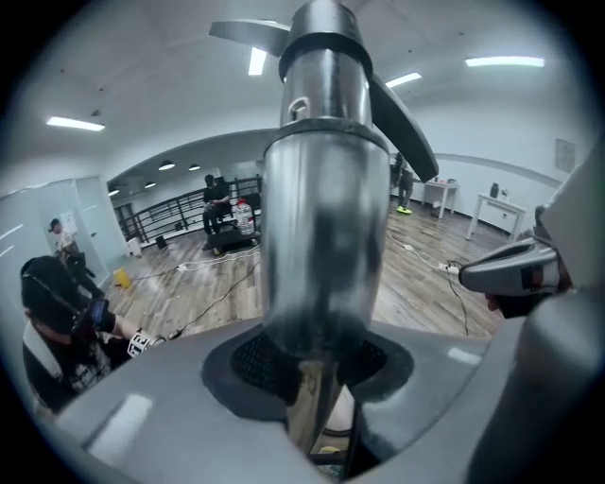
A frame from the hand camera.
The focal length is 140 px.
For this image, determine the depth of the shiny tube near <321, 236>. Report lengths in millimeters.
50
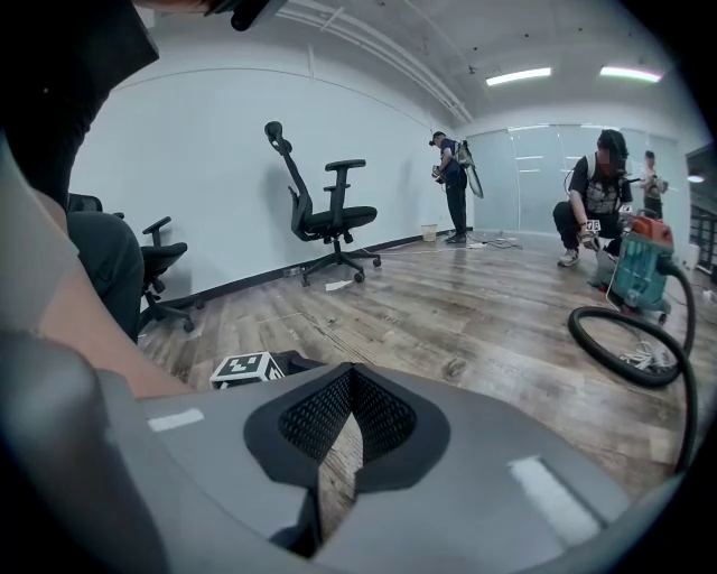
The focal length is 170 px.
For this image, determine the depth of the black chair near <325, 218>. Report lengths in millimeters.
974
